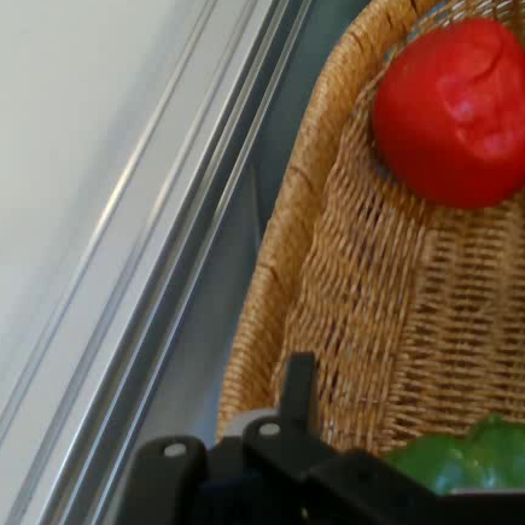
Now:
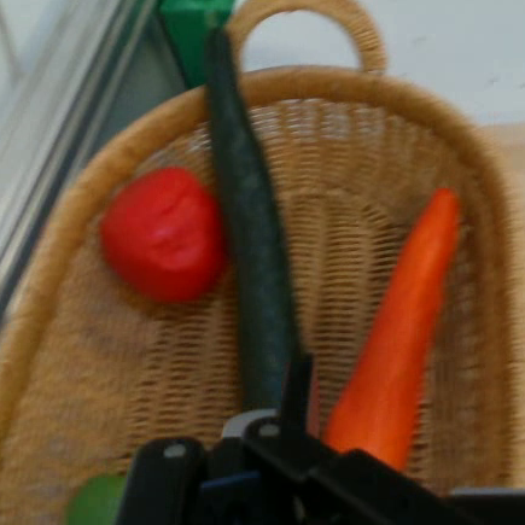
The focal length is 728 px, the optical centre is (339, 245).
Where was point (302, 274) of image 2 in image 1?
out of view
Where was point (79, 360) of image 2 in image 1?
[343, 271]
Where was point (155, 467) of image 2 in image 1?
on the gripper
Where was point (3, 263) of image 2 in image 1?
[217, 150]
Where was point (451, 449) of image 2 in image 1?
out of view
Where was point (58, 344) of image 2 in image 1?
[323, 248]
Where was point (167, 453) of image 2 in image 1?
on the gripper
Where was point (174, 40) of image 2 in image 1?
out of view
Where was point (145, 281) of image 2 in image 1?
[439, 174]
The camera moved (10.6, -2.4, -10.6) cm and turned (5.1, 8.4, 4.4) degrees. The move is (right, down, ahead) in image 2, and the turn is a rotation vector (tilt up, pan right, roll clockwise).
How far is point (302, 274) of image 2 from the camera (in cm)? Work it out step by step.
Match in image 1: out of view, so can't triangulate
Estimated depth ~ 46.0 cm
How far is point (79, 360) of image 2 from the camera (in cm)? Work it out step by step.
Match in image 1: (343, 271)
Lens distortion: small
Corrected for the turn = (343, 271) rotated by (-5.1, -8.4, -4.4) degrees = (240, 341)
Parallax in x = 240 - 79 = 161 px
Pixels from centre = 240 - 339 = -99 px
Depth = (focal length * move right - pixels from centre * move ahead) / parallax = (728 * 10.6 - (-99) * (-10.6)) / 161 = (7716.8 - 1049.4) / 161 = 6667.4 / 161 = 41.4 cm
